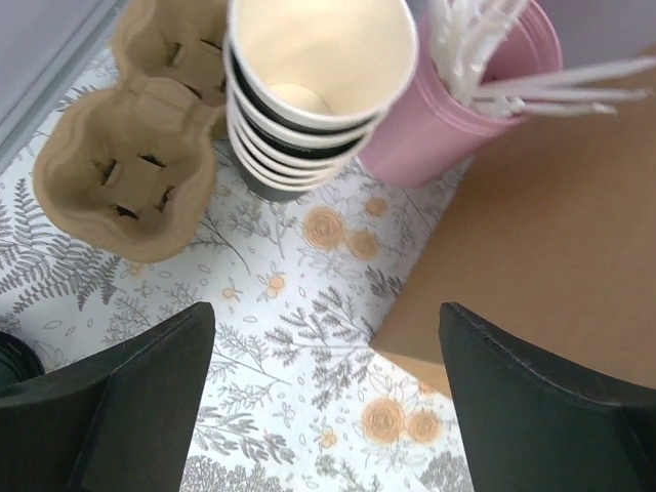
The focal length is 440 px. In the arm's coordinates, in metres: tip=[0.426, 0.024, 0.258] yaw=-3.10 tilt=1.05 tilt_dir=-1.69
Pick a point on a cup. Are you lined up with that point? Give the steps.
Cup: pixel (322, 60)
Where the gripper would land, going straight down: (255, 314)
Gap right in the picture: about 0.018 m
Gap up in the picture: about 0.144 m
Picture right, in the arm's axes = (cos(yaw), sin(yaw)) = (cos(-3.10), sin(-3.10)) = (-0.999, -0.042)
Picture up, in the arm's axes = (-sin(yaw), cos(yaw)) = (0.042, -0.999)
Move = gap right * picture right + gap up * picture up = 0.018 * (-0.999, -0.042) + 0.144 * (0.042, -0.999) = (-0.012, -0.145) m
New position = tip + move = (0.426, 0.024) + (-0.012, -0.145) = (0.414, -0.121) m
Length of the move = sqrt((-0.012)^2 + (-0.145)^2) = 0.145 m
Lined up (within 0.02 m)? 0.145 >= 0.02, so no
